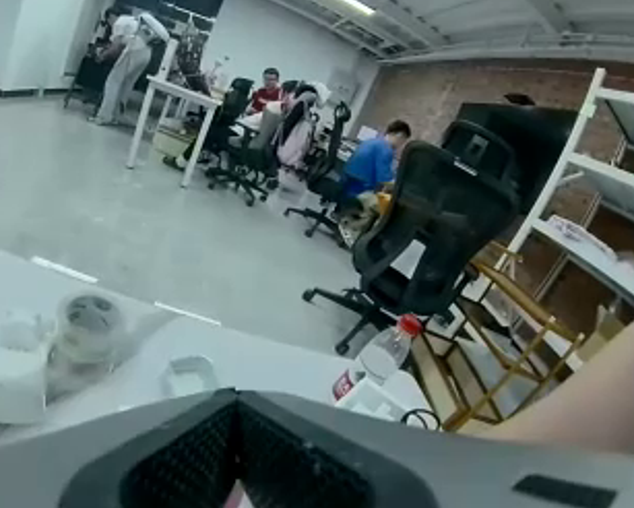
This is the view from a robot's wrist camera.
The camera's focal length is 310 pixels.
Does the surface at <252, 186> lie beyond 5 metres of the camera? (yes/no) No.
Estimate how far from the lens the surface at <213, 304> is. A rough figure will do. About 1.3 metres.
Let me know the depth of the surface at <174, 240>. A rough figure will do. About 1.6 metres.
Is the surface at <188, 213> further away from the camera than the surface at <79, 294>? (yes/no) Yes.
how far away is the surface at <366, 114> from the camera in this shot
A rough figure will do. About 5.2 metres.
